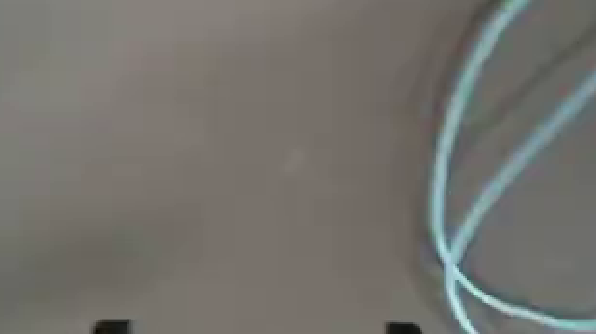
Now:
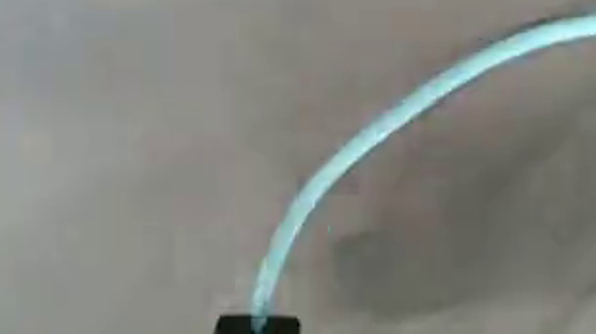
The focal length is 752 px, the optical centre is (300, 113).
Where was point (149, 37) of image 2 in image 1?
[259, 3]
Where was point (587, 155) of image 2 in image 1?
[513, 71]
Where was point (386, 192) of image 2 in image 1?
[400, 100]
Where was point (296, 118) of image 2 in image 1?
[349, 55]
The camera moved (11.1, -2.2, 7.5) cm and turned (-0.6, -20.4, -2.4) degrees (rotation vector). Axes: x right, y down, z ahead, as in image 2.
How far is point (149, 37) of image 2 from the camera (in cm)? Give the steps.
Same point in image 1: (259, 3)
Lens distortion: small
Without the rotation = (259, 3) rotated by (0.6, 20.4, 2.4) degrees = (539, -6)
Parallax in x = 539 - 149 = 390 px
Pixels from centre = 539 - 300 = 239 px
Depth = (focal length * move right - pixels from centre * move ahead) / parallax = (752 * 11.1 - 239 * 7.5) / 390 = (8347.2 - 1792.5) / 390 = 6554.7 / 390 = 16.8 cm
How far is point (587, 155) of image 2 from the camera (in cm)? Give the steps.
Same point in image 1: (513, 71)
Lens distortion: small
Without the rotation = (513, 71) rotated by (0.6, 20.4, 2.4) degrees = (853, 71)
Parallax in x = 853 - 587 = 266 px
Pixels from centre = 853 - 300 = 553 px
Depth = (focal length * move right - pixels from centre * move ahead) / parallax = (752 * 11.1 - 553 * 7.5) / 266 = (8347.2 - 4147.5) / 266 = 4199.7 / 266 = 15.8 cm
